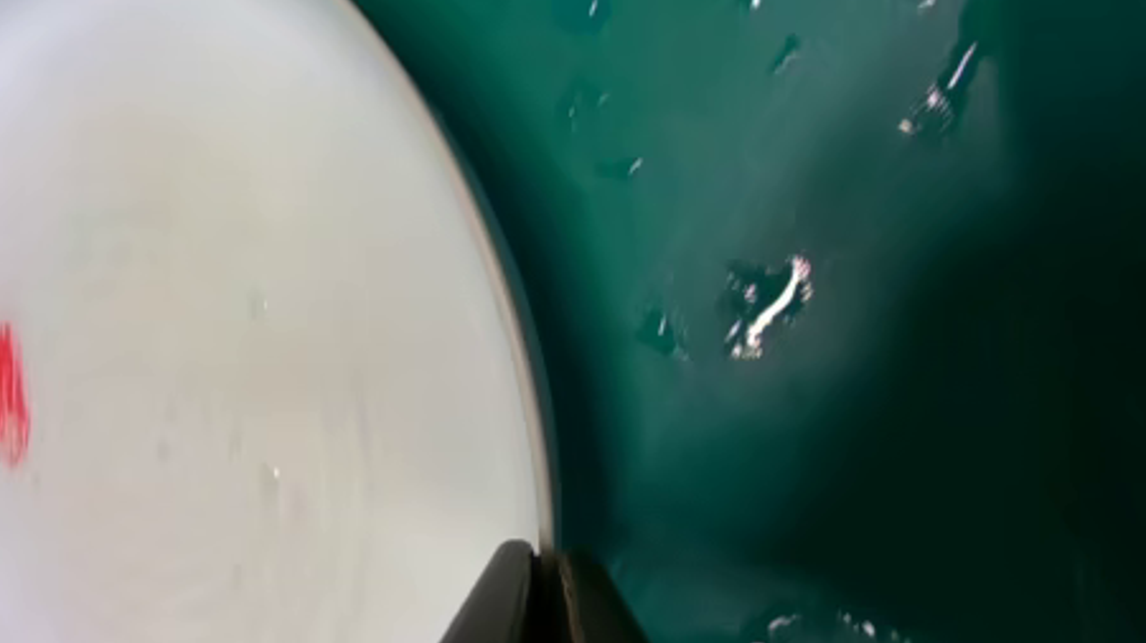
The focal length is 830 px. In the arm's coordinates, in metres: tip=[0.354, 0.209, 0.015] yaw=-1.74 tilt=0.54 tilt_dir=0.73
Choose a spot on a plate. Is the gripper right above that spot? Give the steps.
Plate: pixel (148, 412)
Going straight down, the gripper lands at: (608, 524)
Offset right in the image ≈ -0.088 m
Offset up in the image ≈ 0.005 m
Image right, in the arm's axes = (cos(yaw), sin(yaw)) = (cos(-1.74), sin(-1.74)) = (-0.168, -0.986)
Image up, in the arm's axes = (-sin(yaw), cos(yaw)) = (0.986, -0.168)
Move = offset right · image right + offset up · image up = -0.088 · (-0.168, -0.986) + 0.005 · (0.986, -0.168) = (0.020, 0.086) m
Target = tip + move = (0.354, 0.209) + (0.020, 0.086) = (0.374, 0.295) m
Length of the move = √(0.020² + 0.086²) = 0.088 m
Lined up (within 0.02 m)? 0.088 ≥ 0.02, so no
